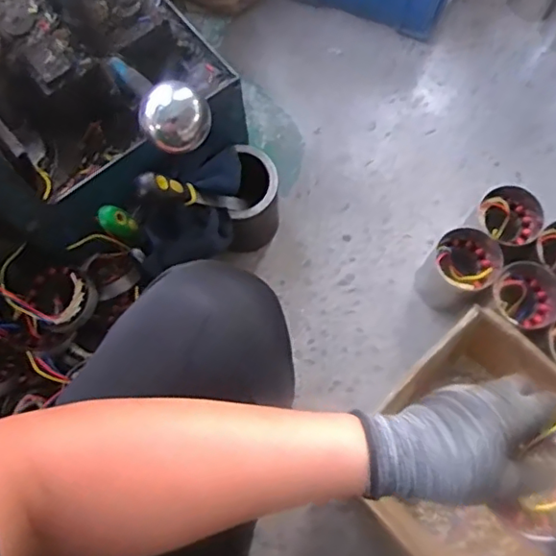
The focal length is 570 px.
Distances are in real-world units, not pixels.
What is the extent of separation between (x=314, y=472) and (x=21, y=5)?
0.593 m

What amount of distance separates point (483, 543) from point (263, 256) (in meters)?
0.519

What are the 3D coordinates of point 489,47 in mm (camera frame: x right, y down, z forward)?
(392, -428, 1054)

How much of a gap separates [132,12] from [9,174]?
8.83 inches

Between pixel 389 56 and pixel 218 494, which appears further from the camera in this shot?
pixel 389 56

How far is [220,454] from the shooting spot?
36.8 centimetres

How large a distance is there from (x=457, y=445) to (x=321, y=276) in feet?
1.717

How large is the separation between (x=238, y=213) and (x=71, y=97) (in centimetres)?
25.2

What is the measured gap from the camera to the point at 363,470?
392 millimetres

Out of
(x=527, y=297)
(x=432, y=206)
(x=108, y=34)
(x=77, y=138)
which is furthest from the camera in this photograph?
(x=432, y=206)

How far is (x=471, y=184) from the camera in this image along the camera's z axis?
3.126 ft

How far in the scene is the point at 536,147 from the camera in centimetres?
97.5

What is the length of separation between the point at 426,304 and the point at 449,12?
57.0 cm

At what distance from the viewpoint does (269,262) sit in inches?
35.91

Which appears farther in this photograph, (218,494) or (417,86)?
(417,86)

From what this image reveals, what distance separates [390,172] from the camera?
956 millimetres

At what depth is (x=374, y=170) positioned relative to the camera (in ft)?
3.132

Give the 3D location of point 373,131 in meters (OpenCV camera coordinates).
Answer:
(0.163, -0.253, 0.977)

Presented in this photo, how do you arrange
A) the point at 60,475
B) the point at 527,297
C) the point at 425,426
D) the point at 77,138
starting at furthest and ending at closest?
the point at 527,297
the point at 77,138
the point at 425,426
the point at 60,475

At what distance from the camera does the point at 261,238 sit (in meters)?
0.926

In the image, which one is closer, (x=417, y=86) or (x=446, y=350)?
(x=446, y=350)

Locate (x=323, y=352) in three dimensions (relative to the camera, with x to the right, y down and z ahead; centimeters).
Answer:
(6.9, 11.5, 87.7)

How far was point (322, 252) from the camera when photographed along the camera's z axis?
918 millimetres
